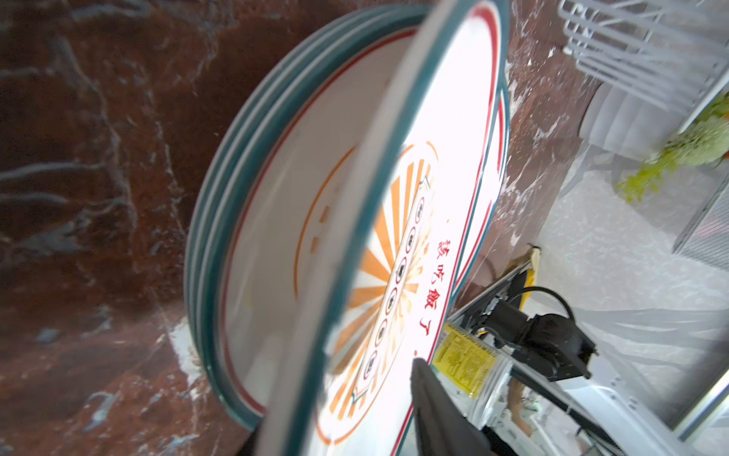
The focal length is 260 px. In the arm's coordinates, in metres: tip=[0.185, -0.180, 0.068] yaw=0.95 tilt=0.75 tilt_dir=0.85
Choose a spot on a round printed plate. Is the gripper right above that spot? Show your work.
Round printed plate: at (408, 217)
Going straight down, the gripper lands at: (345, 357)
Error right in the picture ≈ 0.049 m
Error up in the picture ≈ 0.035 m
Picture right, in the arm's axes = (cos(yaw), sin(yaw)) = (cos(0.95), sin(0.95)) = (0.582, 0.813)
Picture up, in the arm's axes = (-sin(yaw), cos(yaw)) = (-0.813, 0.582)
Move = error right × picture right + error up × picture up = 0.049 × (0.582, 0.813) + 0.035 × (-0.813, 0.582) = (0.000, 0.060) m
New position = tip + move = (0.185, -0.180) + (0.000, 0.060) = (0.185, -0.120) m
Distance to move = √(0.000² + 0.060²) = 0.060 m
Lined up (within 0.02 m)? 0.060 ≥ 0.02, so no
